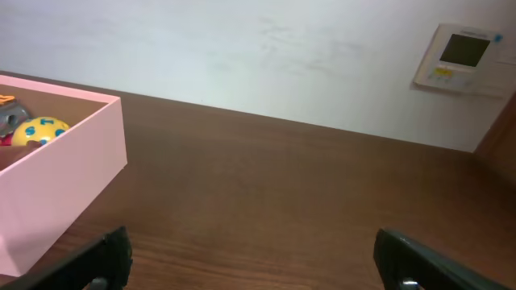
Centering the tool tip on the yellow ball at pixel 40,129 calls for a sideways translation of 257 mm to the left.
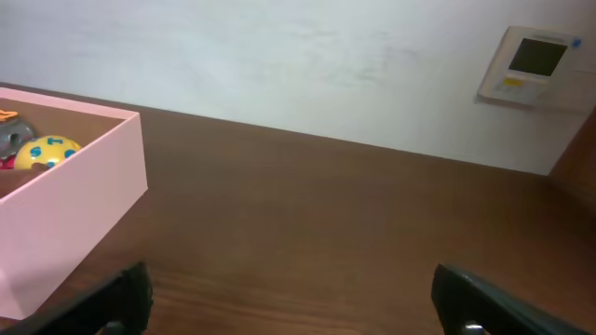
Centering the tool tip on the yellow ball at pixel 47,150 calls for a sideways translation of 257 mm to the left.
